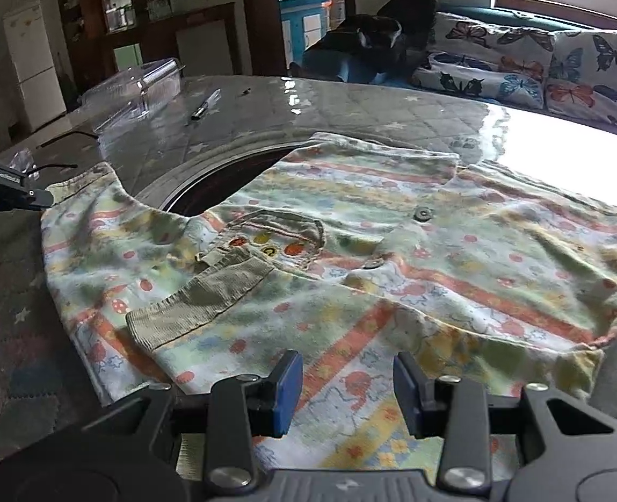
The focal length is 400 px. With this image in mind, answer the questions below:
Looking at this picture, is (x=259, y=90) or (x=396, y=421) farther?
(x=259, y=90)

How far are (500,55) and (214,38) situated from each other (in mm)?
2039

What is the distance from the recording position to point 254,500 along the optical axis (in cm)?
5.0

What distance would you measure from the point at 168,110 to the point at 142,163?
0.211 m

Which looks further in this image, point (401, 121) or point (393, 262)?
point (401, 121)

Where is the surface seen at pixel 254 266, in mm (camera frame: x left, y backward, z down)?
(35, -254, 10)

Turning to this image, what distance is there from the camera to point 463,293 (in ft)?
0.731

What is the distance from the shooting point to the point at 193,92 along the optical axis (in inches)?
26.85

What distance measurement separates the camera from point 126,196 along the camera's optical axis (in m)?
0.378

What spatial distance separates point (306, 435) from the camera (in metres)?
0.159

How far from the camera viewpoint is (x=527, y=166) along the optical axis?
34.7 centimetres

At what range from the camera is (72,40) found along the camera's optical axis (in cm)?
360.2

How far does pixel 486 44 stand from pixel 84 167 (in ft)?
5.590

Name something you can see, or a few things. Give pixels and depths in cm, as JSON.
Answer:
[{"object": "round dark inset", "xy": [218, 185], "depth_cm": 38.4}, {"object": "butterfly-print sofa", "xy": [561, 64], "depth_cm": 133.5}]

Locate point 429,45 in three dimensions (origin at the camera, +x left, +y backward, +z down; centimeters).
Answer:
(-55.5, -165.9, -98.4)

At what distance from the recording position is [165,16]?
250.5 centimetres

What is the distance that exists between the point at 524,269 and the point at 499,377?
9.5 centimetres

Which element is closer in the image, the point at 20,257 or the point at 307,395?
the point at 307,395
